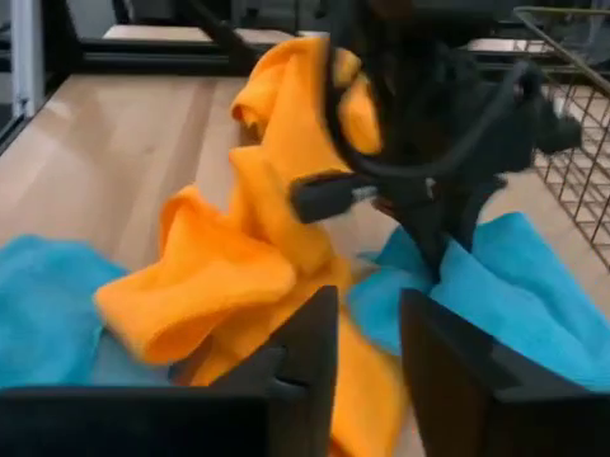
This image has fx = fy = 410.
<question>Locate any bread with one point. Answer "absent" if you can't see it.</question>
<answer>absent</answer>
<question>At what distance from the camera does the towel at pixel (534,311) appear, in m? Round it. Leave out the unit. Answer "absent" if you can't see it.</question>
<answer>0.24</answer>
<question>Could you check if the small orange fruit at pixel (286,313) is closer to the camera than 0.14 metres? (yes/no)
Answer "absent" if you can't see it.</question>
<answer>absent</answer>
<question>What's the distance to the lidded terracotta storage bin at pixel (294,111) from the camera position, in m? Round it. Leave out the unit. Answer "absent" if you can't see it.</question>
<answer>absent</answer>
